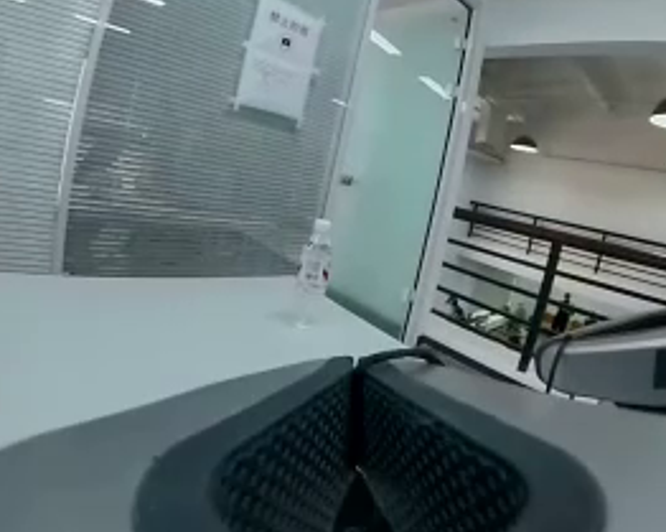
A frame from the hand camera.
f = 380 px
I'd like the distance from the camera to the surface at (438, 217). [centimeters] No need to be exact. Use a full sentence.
The range from the camera to the surface at (438, 217) is 240 centimeters.

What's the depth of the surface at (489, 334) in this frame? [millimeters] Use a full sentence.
The surface at (489, 334) lies at roughly 2817 millimeters from the camera.

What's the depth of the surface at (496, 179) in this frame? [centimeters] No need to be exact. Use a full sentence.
The surface at (496, 179) has a depth from the camera of 542 centimeters.

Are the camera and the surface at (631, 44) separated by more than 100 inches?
No

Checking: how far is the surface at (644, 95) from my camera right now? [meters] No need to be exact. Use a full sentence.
Relative to the camera, the surface at (644, 95) sits at a depth of 3.81 meters.

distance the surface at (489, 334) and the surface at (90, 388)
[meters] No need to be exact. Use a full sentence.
Going straight from the surface at (489, 334) to the surface at (90, 388) covers 2.80 meters.

